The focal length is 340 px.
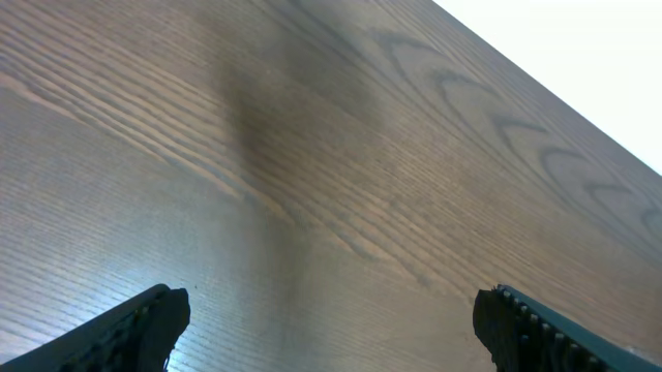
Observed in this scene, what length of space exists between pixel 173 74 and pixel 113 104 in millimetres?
61

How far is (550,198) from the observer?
0.48 m

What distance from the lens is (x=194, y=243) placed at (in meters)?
0.32

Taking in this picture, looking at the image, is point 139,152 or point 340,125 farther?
point 340,125

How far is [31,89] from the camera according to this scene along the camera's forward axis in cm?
28.6

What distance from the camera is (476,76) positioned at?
46.1 cm

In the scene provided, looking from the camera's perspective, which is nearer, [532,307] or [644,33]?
[532,307]

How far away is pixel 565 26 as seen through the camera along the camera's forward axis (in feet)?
1.34

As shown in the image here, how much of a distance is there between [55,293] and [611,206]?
724 mm

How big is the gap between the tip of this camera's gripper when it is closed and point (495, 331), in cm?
4.9

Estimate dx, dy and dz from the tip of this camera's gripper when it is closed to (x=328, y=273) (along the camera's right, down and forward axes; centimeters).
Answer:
(-0.5, 5.9, 26.4)

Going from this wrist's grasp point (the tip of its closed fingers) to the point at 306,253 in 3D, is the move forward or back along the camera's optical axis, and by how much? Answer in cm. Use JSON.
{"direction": "forward", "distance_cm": 25.8}

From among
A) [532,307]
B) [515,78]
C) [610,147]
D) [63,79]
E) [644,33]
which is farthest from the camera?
[610,147]

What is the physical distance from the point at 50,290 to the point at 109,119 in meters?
0.15

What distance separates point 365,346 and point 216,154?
257 millimetres

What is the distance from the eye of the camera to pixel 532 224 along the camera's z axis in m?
0.47

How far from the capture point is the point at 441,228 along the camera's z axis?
0.41 m

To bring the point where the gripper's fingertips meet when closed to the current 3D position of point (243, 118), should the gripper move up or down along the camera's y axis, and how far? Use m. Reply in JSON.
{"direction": "up", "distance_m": 0.104}

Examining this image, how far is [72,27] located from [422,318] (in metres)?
0.46

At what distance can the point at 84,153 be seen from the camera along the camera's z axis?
0.29 m

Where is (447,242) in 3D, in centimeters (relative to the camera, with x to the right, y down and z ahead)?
(14.0, 6.9, 41.5)

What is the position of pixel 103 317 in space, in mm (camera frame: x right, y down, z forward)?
(-50, 28, 72)

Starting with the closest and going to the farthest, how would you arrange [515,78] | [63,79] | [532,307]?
[532,307] < [63,79] < [515,78]

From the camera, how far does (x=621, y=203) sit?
0.54 meters

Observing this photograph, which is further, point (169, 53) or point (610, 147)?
point (610, 147)

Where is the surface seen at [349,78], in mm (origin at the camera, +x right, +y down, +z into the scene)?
(18, -127, 393)

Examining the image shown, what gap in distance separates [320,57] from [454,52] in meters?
0.20
